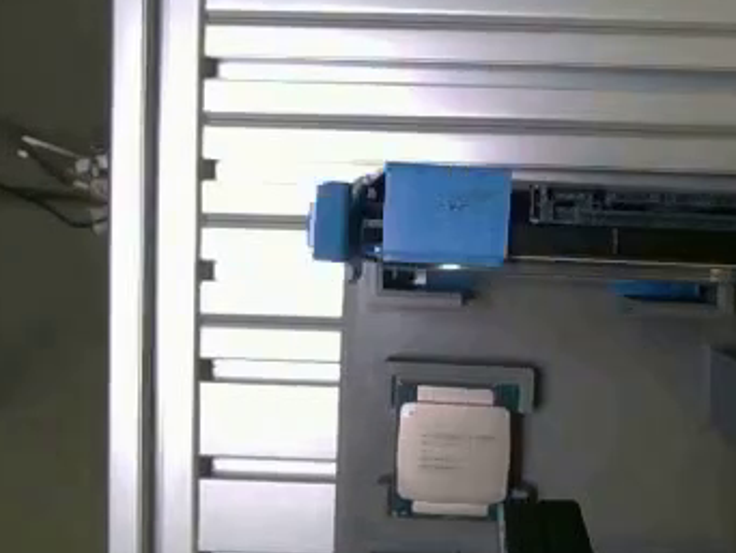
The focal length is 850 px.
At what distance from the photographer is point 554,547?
126mm

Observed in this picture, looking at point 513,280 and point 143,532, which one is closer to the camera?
point 513,280

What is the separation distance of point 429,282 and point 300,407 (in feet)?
0.24

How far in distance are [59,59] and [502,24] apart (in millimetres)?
992

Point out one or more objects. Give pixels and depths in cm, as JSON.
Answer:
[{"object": "cpu", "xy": [453, 455], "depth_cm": 31.4}]

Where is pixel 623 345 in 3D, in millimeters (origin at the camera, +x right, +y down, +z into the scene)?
(98, 27, 318)

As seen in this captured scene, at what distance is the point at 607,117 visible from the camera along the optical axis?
0.32 metres

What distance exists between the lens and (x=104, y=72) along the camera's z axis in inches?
46.30

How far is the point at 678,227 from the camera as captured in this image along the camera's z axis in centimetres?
17.2

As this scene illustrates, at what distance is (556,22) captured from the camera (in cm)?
32.5

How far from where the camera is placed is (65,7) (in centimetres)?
118.3

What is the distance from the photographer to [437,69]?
1.088ft

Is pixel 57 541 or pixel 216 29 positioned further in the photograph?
pixel 57 541

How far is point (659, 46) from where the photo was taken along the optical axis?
0.32 metres

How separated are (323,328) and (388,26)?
0.12 meters

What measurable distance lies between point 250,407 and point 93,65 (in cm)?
94.9

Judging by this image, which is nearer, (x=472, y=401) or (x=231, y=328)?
(x=472, y=401)

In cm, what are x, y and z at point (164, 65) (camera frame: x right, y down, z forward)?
(-8.0, -8.4, 35.2)
